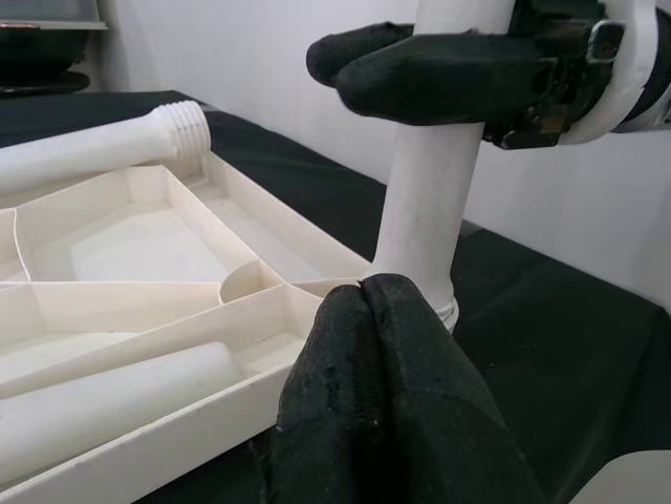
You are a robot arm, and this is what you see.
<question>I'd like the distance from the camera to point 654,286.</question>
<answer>34.8 centimeters.</answer>
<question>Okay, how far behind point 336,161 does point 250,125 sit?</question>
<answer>11.2 centimeters.</answer>
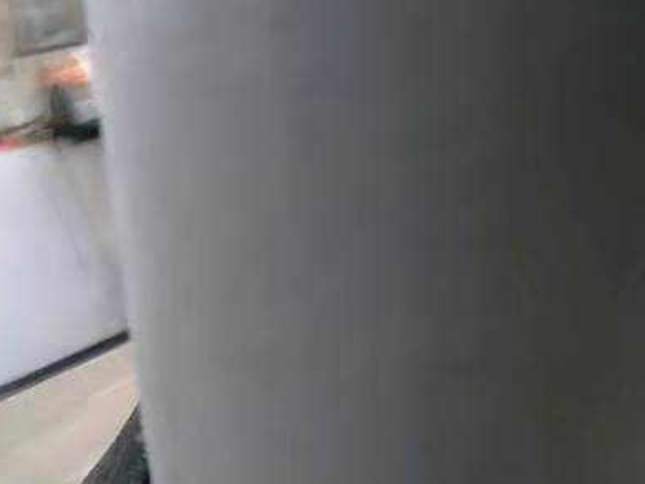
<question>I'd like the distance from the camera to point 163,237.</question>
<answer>5.1 centimeters.</answer>
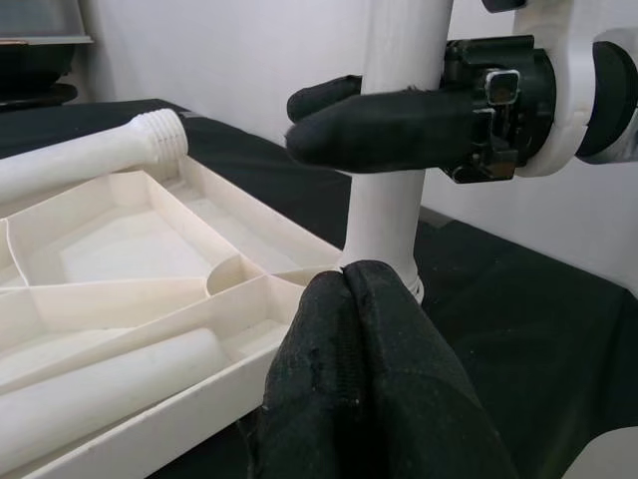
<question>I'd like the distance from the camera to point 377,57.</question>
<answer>17.4 centimeters.</answer>
